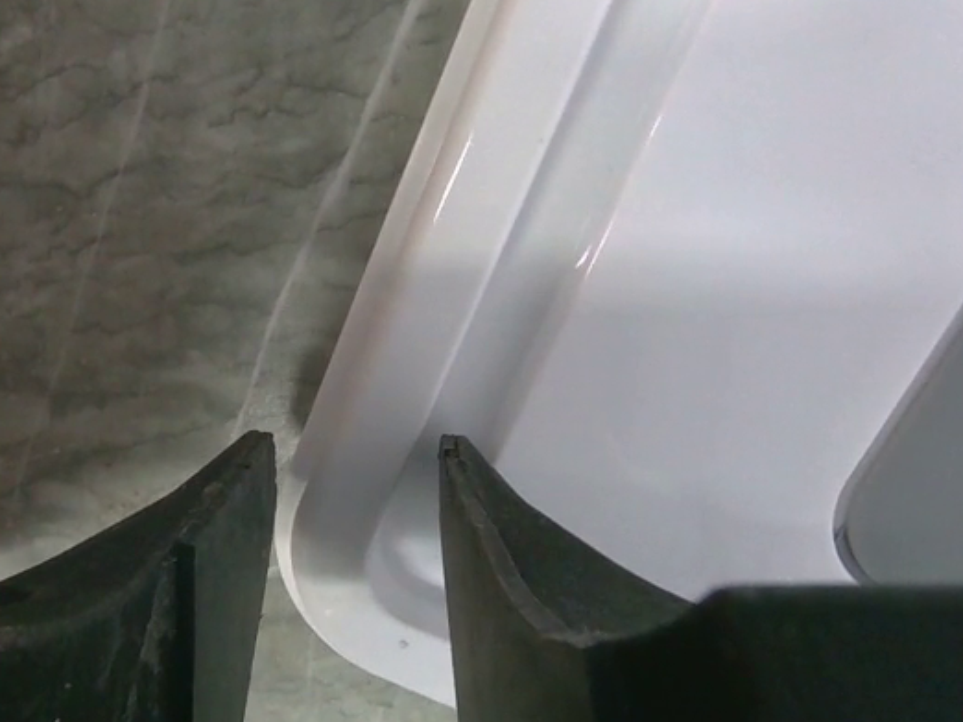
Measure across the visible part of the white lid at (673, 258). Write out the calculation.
Physical size ≈ 9.3 cm
Endpoints: (413, 155), (924, 358)
Apparent size = √((924 - 413)² + (358 - 155)²) = 550 px
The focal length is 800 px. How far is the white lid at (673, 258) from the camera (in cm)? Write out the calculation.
Depth = focal length · physical size / apparent size = 800 · 9.3 / 550 = 13.5 cm
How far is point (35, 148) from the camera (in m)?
0.156
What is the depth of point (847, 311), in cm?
13.3
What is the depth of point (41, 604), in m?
0.070
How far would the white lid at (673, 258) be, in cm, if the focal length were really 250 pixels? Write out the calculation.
Depth = focal length · physical size / apparent size = 250 · 9.3 / 550 = 4.2 cm
